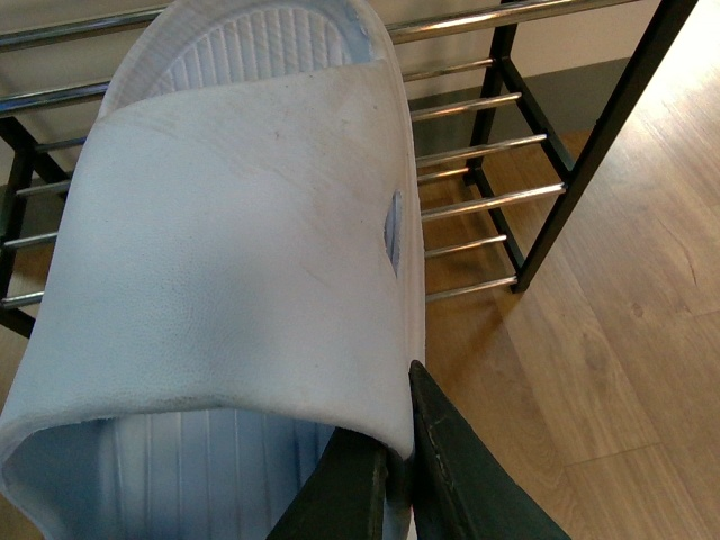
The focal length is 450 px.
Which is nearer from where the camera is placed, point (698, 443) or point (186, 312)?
point (186, 312)

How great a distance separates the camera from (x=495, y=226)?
0.59 meters

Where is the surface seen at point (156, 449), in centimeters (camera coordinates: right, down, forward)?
(-5.4, 4.6, 11.8)

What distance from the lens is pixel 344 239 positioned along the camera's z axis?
0.269 ft

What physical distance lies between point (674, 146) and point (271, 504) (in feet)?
2.54

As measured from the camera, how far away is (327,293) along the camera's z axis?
0.07 m

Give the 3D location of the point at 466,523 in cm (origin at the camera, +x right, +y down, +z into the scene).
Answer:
(1.4, 3.2, 5.8)

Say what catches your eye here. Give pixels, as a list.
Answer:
- shoe rack [590, 149]

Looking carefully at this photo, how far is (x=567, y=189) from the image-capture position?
0.42 meters

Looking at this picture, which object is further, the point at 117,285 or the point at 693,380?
the point at 693,380

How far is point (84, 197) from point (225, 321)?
1.70 inches

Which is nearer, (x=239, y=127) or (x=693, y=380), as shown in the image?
(x=239, y=127)

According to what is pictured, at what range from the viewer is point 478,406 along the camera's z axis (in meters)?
0.49

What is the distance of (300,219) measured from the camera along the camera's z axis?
0.08 m

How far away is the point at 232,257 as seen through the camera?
0.07 meters

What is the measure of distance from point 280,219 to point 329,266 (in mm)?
12

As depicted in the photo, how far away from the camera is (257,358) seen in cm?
6.6

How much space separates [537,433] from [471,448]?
46.2 cm
